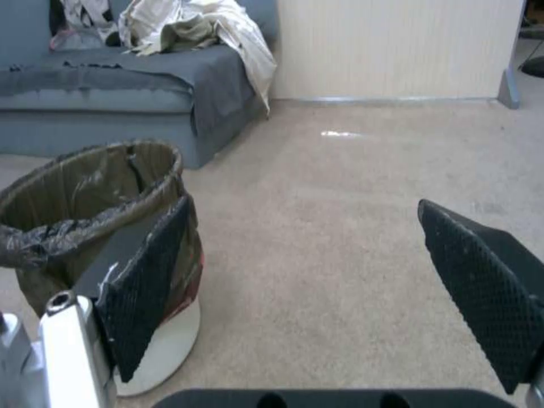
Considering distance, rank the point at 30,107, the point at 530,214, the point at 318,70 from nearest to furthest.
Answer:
the point at 530,214 → the point at 30,107 → the point at 318,70

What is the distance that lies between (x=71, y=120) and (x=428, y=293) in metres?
1.30

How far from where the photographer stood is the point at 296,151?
3.423ft

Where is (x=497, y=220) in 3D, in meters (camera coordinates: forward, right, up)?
(0.663, 0.546, -0.022)

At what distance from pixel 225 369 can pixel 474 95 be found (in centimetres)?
145.2

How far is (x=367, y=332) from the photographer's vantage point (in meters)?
0.48

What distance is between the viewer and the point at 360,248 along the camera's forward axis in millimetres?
641

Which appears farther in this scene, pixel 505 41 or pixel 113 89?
pixel 505 41

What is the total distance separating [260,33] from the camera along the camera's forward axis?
4.104ft

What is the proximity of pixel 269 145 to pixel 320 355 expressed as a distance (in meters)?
0.75

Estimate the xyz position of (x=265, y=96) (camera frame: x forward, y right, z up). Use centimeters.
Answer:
(128.9, -2.8, 38.8)

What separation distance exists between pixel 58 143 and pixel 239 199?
915 millimetres

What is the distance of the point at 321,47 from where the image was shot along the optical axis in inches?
54.66

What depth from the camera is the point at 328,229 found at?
69.9cm

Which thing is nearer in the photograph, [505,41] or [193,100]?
[193,100]

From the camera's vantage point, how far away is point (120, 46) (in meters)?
1.41

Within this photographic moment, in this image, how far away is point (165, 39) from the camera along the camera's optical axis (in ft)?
3.62
